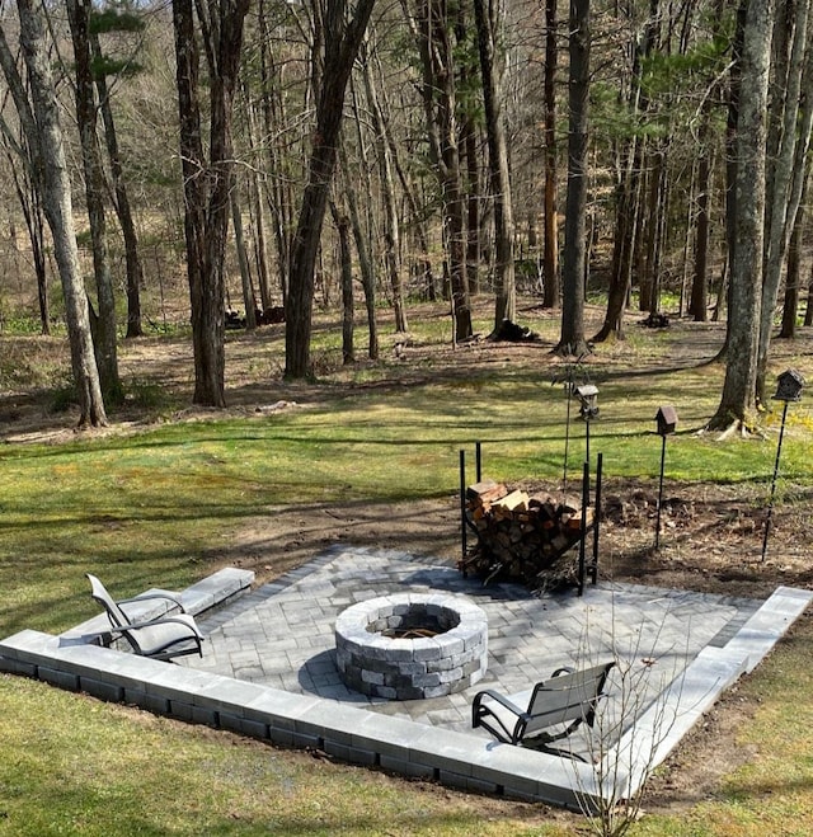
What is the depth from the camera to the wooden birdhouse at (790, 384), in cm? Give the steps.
Edge pixels: (794, 369), (785, 403)
Actual span across the view ≈ 34.1 cm
Apparent span = √((794 − 785)² + (403 − 369)²) = 35 px
Focal length ≈ 830 px
Depth = focal length × actual span / apparent span = 830 × 34.1 / 35 = 808.7 cm
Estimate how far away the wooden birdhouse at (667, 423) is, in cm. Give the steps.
Edge pixels: (665, 406), (665, 436)
Actual span across the view ≈ 30.5 cm
Apparent span = 436 − 406 = 30 px
Depth = focal length × actual span / apparent span = 830 × 30.5 / 30 = 843.8 cm
